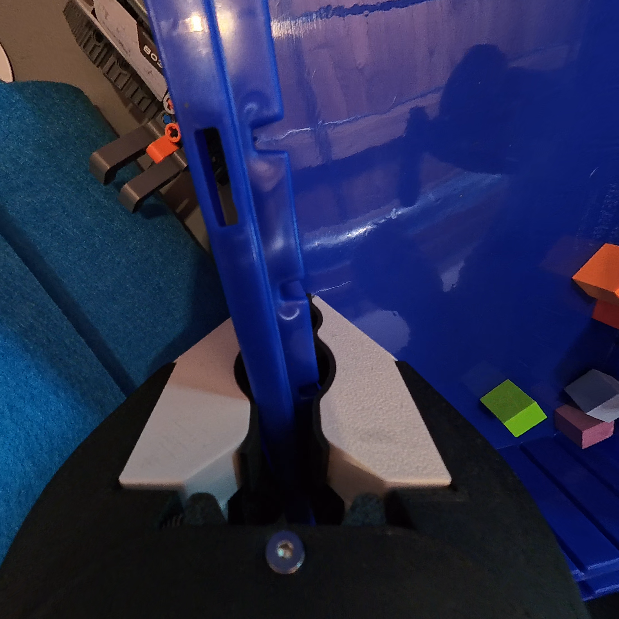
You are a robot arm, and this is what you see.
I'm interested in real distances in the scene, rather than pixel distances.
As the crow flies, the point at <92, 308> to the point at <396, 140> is 156 millimetres.
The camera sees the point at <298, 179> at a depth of 155 millimetres.
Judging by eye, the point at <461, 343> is 217 millimetres from the camera.
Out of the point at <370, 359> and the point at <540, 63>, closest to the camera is the point at <370, 359>.
